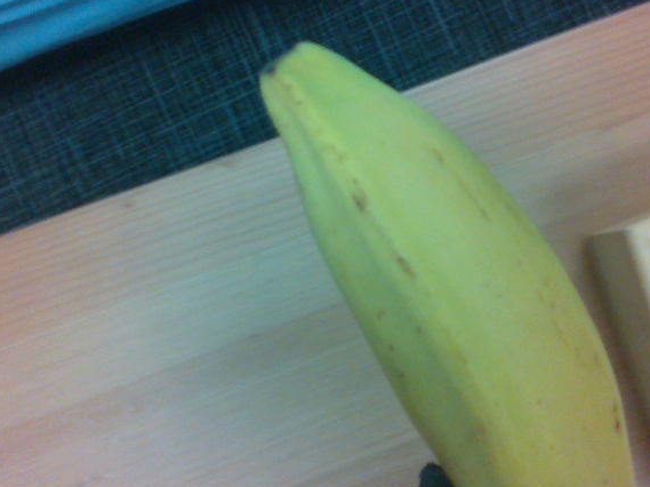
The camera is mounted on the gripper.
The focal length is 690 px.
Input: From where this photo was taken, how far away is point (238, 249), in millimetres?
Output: 257 mm
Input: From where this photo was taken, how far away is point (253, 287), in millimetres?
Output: 256 mm
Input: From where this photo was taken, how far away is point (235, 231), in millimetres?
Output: 258 mm
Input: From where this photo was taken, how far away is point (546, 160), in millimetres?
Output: 257 mm
